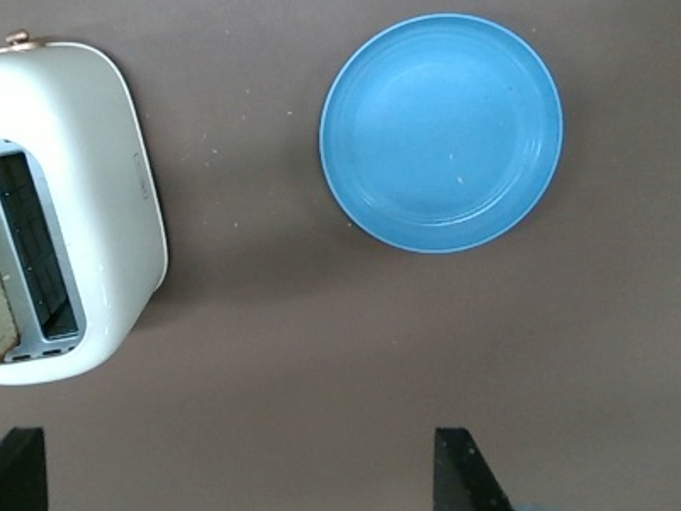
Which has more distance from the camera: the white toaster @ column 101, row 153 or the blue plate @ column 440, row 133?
blue plate
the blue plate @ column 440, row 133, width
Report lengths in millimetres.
198
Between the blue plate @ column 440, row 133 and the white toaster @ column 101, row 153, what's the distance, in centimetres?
27.7
